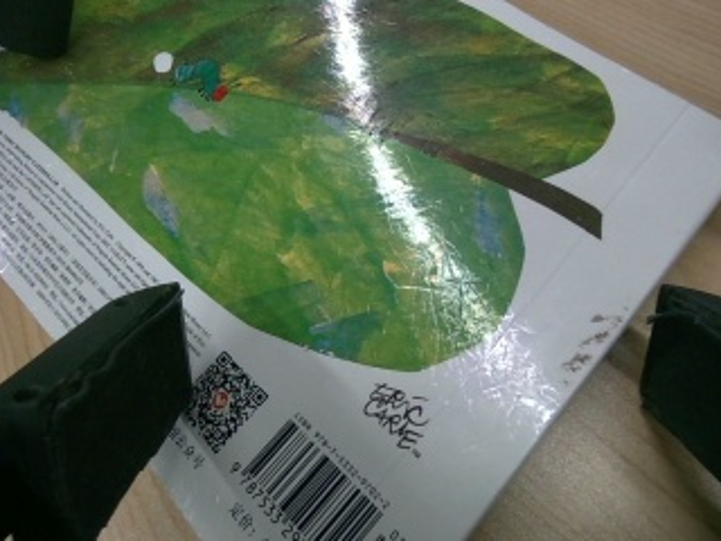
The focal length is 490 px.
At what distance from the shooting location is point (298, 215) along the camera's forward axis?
0.094 meters

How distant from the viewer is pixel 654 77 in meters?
0.130

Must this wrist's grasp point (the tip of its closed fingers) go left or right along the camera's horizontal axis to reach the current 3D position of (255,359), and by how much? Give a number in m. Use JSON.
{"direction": "left", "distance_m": 0.030}

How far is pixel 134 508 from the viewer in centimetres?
10.4

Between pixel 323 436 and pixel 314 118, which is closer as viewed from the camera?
pixel 323 436

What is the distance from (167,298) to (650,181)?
0.097 metres

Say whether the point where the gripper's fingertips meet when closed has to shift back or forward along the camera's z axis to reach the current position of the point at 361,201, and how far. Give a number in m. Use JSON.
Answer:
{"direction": "back", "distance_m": 0.018}

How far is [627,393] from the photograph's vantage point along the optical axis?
0.096m

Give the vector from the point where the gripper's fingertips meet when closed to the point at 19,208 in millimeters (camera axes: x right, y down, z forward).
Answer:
(-92, -21, 4)

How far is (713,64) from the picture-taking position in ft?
0.419

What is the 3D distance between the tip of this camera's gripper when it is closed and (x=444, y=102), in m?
0.046

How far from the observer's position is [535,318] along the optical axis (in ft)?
0.295

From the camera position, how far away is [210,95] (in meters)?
0.110

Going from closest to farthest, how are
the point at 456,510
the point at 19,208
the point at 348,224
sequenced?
the point at 456,510 < the point at 348,224 < the point at 19,208

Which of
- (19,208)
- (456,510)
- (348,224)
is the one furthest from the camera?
(19,208)

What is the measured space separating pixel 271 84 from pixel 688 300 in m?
0.091

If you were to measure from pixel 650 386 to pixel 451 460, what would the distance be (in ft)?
0.141

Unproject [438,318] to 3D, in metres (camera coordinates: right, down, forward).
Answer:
(0.014, 0.008, 0.085)

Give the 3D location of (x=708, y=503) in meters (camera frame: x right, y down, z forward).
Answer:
(0.063, 0.042, 0.086)

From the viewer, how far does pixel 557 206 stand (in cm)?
10.1

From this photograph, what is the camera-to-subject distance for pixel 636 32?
13.8cm

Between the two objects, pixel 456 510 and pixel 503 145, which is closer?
pixel 456 510

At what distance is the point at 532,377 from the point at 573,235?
0.104 feet

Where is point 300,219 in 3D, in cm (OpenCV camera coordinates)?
(-1.1, -1.0, 9.4)

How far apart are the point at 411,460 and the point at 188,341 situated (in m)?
0.044

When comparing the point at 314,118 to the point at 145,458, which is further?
the point at 314,118
